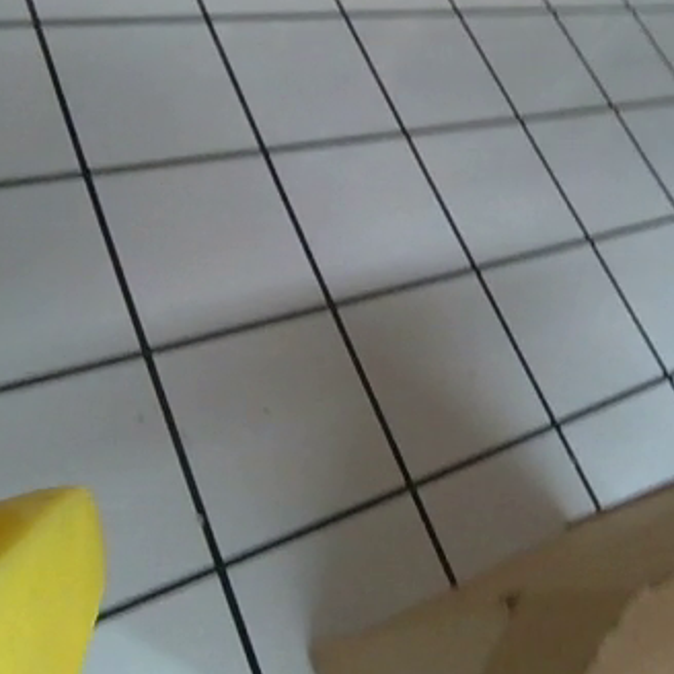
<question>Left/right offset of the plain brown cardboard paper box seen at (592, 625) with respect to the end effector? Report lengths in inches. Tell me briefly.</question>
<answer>From here, 1.8 inches to the right.</answer>
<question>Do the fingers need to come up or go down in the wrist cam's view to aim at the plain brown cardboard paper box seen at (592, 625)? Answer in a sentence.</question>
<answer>Move down in the image.</answer>
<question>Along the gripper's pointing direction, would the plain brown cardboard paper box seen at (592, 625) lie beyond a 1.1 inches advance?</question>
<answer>Yes</answer>
